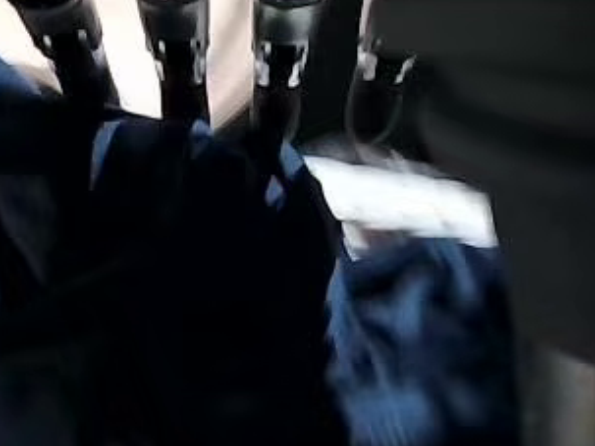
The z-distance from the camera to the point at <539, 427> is 8 centimetres.
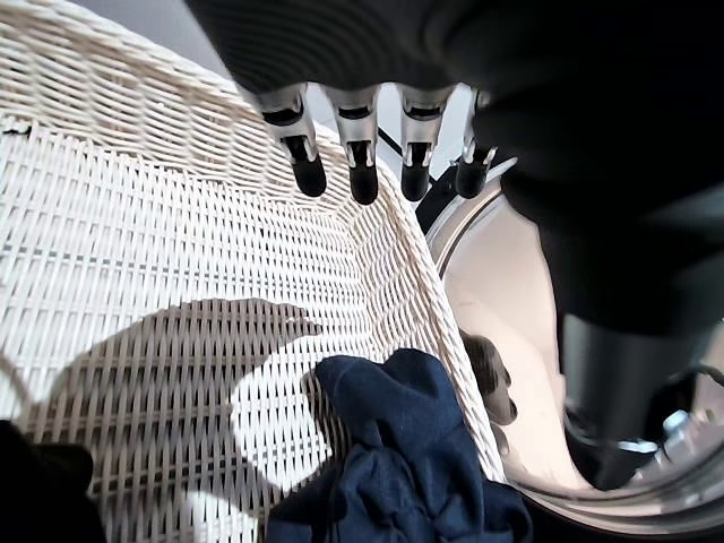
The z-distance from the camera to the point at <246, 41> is 7 centimetres.
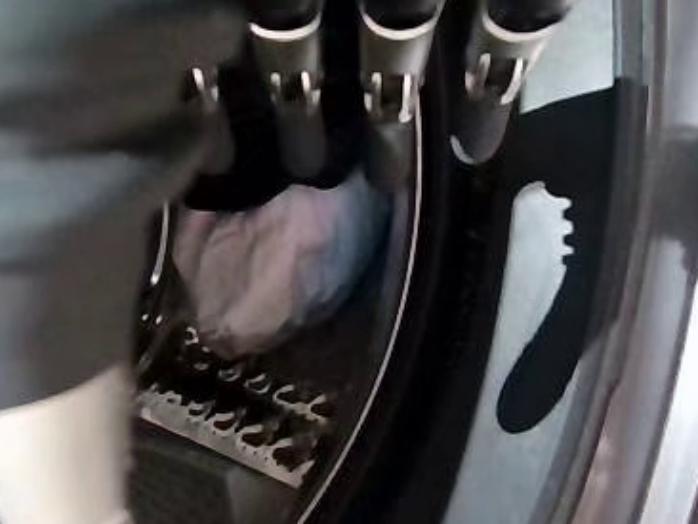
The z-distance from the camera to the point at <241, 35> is 6 centimetres.
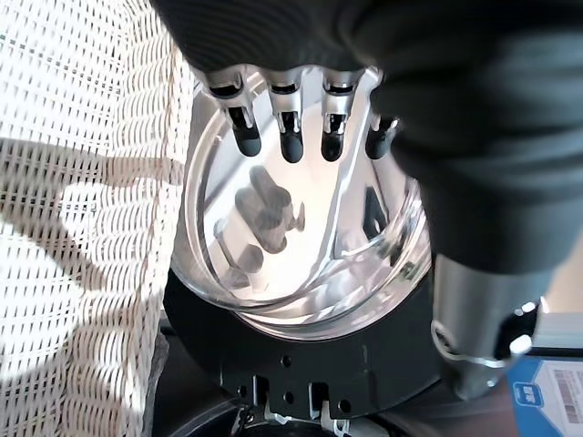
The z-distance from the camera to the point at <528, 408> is 20 centimetres.
